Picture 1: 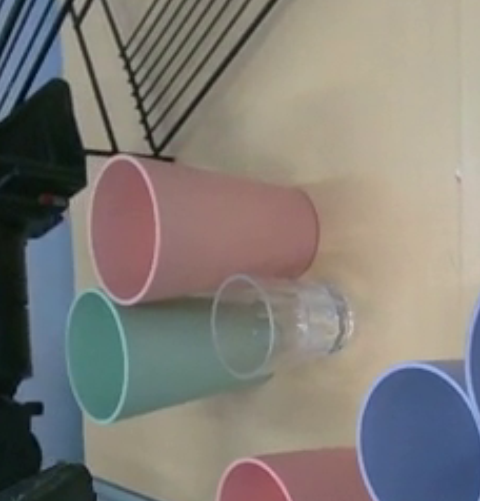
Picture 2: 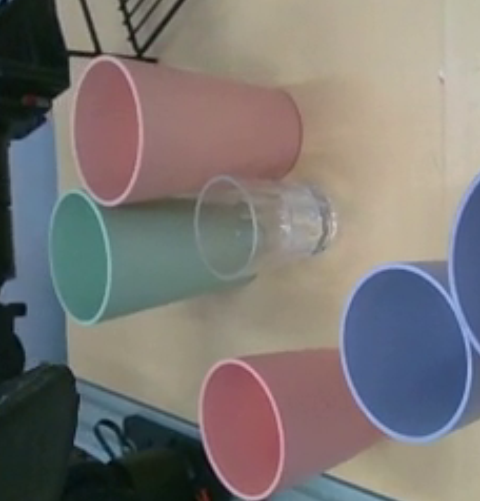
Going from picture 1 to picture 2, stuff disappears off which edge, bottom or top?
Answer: top
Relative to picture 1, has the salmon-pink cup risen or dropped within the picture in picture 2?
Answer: risen
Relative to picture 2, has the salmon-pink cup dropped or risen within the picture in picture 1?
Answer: dropped
